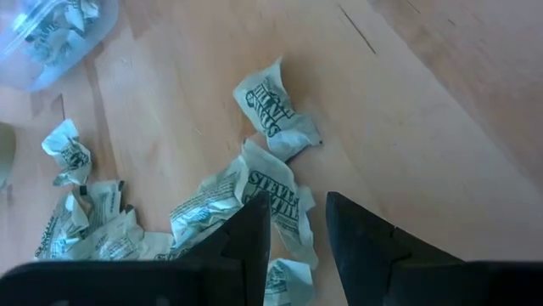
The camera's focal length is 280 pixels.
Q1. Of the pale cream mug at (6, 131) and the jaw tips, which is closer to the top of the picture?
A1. The pale cream mug at (6, 131).

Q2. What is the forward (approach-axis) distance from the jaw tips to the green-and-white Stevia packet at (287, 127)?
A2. ~22 mm.

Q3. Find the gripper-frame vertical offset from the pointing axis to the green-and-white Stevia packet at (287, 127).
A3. 25 mm up.

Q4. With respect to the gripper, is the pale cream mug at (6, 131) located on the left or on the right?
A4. Left.

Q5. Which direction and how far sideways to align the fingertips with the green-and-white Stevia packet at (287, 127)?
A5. 4 mm to the left.

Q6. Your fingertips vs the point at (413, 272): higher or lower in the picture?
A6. Higher.

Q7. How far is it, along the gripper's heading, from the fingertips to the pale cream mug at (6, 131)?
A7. ~143 mm.

